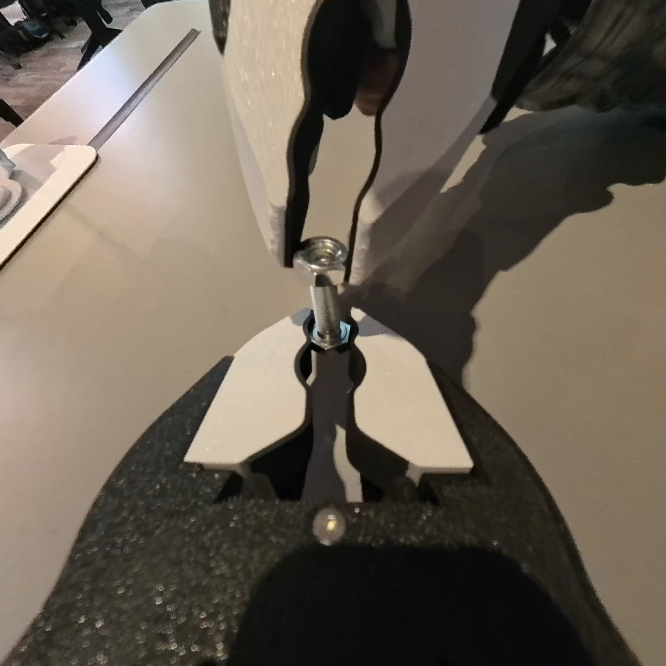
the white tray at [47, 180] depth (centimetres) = 31.8
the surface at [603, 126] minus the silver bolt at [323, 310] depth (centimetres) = 13.8
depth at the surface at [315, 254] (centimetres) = 8.9
